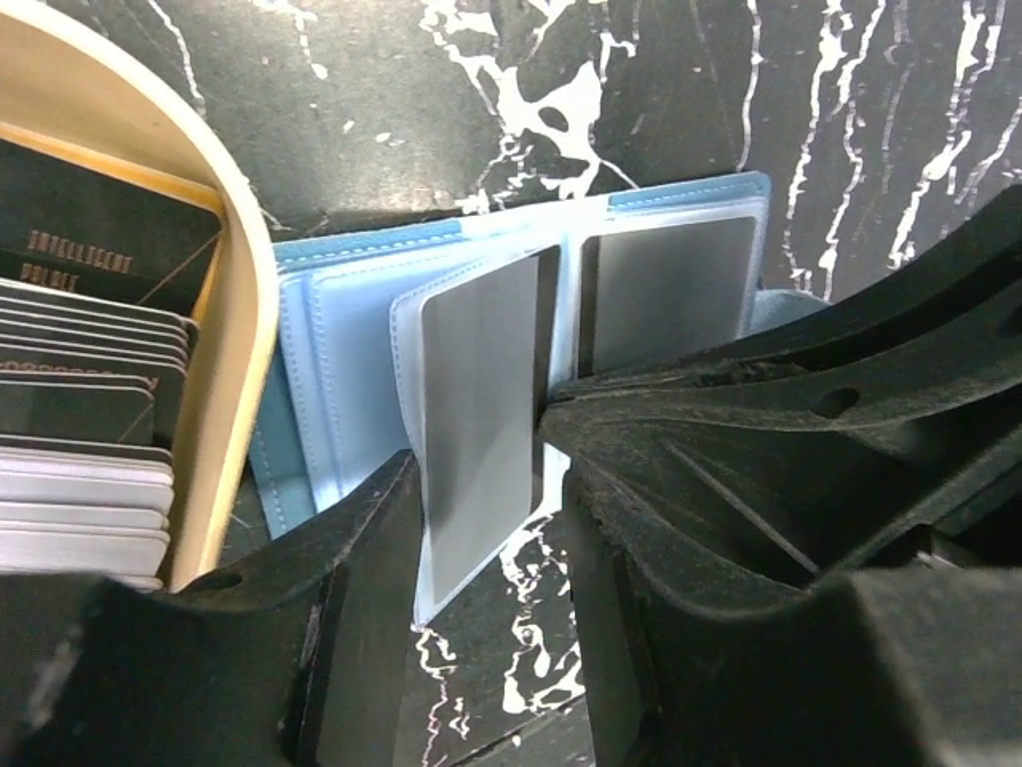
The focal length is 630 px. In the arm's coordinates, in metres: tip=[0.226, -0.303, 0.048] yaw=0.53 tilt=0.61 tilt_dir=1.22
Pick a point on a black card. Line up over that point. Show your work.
Black card: pixel (87, 232)
Where the gripper would land: (459, 430)
Error right in the picture ≈ -0.069 m
Error up in the picture ≈ 0.061 m
Picture right, in the arm's axes = (cos(yaw), sin(yaw)) = (cos(0.53), sin(0.53)) = (0.863, 0.506)
Picture up, in the arm's axes = (-sin(yaw), cos(yaw)) = (-0.506, 0.863)
Move = error right · picture right + error up · picture up = -0.069 · (0.863, 0.506) + 0.061 · (-0.506, 0.863) = (-0.090, 0.018) m
Goal = tip + move = (0.226, -0.303) + (-0.090, 0.018) = (0.136, -0.285) m
Distance to move = √((-0.090)² + 0.018²) = 0.092 m
Lined up before the move (within 0.02 m)? 0.092 ≥ 0.02, so no
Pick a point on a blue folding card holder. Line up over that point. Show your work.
Blue folding card holder: pixel (431, 334)
Where the gripper would land: (459, 430)
Error right in the picture ≈ -0.006 m
Error up in the picture ≈ 0.028 m
Picture right, in the arm's axes = (cos(yaw), sin(yaw)) = (cos(0.53), sin(0.53)) = (0.863, 0.506)
Picture up, in the arm's axes = (-sin(yaw), cos(yaw)) = (-0.506, 0.863)
Move = error right · picture right + error up · picture up = -0.006 · (0.863, 0.506) + 0.028 · (-0.506, 0.863) = (-0.019, 0.021) m
Goal = tip + move = (0.226, -0.303) + (-0.019, 0.021) = (0.207, -0.282) m
Distance to move = √((-0.019)² + 0.021²) = 0.028 m
Lined up before the move (within 0.02 m)? 0.028 ≥ 0.02, so no
